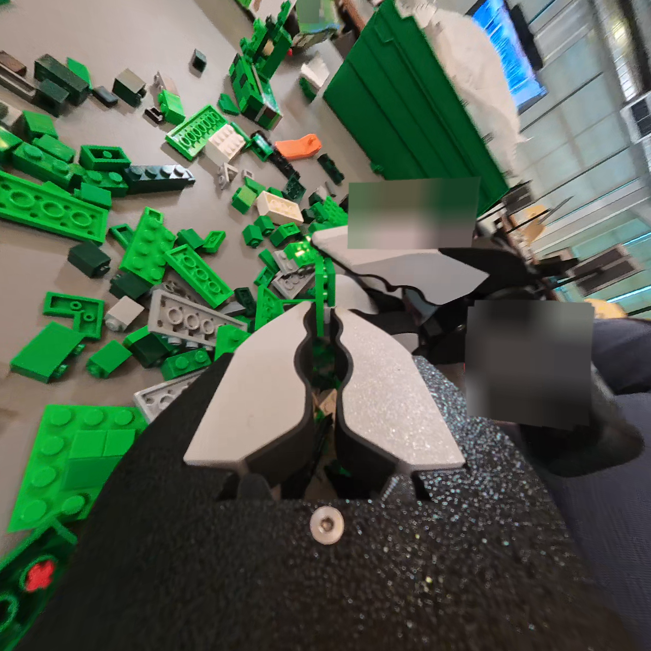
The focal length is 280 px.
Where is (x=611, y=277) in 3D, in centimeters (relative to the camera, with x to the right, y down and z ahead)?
(193.7, -32.4, 194.8)

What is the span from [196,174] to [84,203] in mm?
74

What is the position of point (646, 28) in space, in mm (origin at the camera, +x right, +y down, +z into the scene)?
(3824, -3540, 3449)

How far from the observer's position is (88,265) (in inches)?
4.12

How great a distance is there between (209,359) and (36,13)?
0.192 meters

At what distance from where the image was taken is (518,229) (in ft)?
10.924

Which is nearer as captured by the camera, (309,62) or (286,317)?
(286,317)

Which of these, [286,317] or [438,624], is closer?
[438,624]

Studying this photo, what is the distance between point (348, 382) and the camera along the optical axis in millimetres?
84

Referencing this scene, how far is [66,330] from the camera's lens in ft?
0.301

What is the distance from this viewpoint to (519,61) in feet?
13.562

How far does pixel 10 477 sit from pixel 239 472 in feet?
0.229

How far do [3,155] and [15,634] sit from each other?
142mm

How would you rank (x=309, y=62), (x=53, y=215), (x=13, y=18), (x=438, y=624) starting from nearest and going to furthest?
(x=438, y=624) → (x=53, y=215) → (x=13, y=18) → (x=309, y=62)

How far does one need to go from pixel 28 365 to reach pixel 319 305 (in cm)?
9.5

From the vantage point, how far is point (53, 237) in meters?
0.106

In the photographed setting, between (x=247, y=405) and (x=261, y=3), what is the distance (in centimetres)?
44.0

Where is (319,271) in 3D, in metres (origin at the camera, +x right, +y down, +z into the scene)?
(-0.003, -0.022, 0.116)

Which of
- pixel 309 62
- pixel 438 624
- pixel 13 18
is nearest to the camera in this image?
pixel 438 624

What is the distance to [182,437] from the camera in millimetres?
68

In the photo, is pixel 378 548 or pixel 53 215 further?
pixel 53 215

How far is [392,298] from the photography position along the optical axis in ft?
0.667

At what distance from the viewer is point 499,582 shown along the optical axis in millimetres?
43
